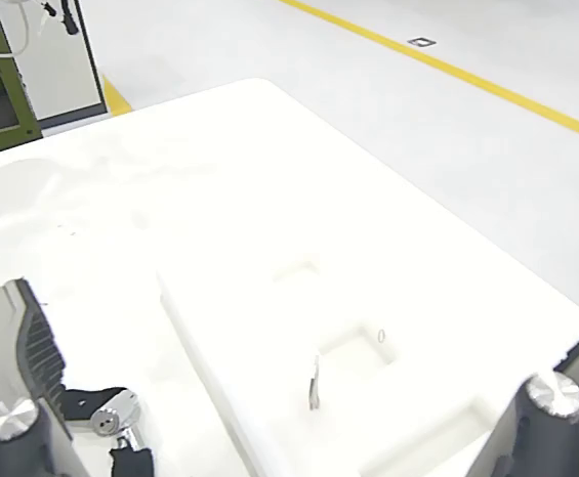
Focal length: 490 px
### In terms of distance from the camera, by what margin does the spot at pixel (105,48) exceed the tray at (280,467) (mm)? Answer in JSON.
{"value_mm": 2184}

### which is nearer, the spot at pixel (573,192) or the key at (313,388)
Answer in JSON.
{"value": "key at (313,388)"}

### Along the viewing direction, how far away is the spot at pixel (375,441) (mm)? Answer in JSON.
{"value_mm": 302}

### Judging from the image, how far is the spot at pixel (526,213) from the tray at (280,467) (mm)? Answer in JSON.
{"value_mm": 1432}

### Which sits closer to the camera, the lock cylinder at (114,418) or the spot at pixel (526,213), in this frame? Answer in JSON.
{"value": "lock cylinder at (114,418)"}

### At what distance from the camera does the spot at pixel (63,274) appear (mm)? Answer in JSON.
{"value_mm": 465}

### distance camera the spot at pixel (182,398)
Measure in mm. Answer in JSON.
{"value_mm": 368}

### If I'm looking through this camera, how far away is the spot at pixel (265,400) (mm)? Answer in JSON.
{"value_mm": 323}

